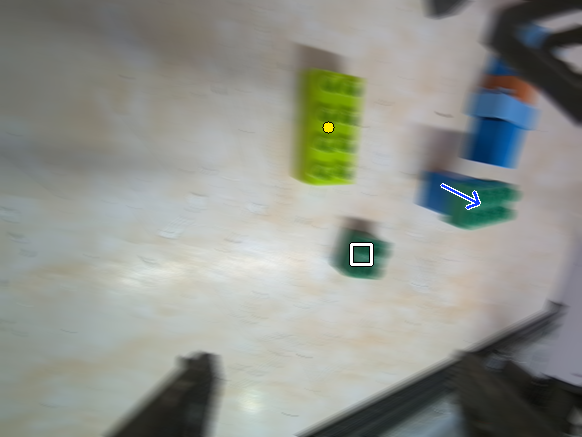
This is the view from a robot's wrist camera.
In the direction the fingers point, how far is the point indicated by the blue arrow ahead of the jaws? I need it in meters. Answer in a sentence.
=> The approach depth from the fingertips to the point indicated by the blue arrow is about 0.130 m.
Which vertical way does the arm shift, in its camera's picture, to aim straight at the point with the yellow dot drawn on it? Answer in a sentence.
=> The gripper, to aim squarely at the point with the yellow dot drawn on it, must move in the image up.
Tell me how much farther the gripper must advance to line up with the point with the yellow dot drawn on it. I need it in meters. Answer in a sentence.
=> The point with the yellow dot drawn on it lies ahead of the gripper tips, along the gripper axis, by 0.113 m.
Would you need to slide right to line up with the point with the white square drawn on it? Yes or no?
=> yes
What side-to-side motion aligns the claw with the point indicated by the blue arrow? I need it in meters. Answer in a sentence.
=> The left/right gap between the gripper fingers and the point indicated by the blue arrow measures 0.112 m to the right.
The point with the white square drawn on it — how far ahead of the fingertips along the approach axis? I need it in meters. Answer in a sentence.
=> Ignoring sideways offset, the point with the white square drawn on it is ahead of the fingertips along the gripper's axis by 0.120 m.
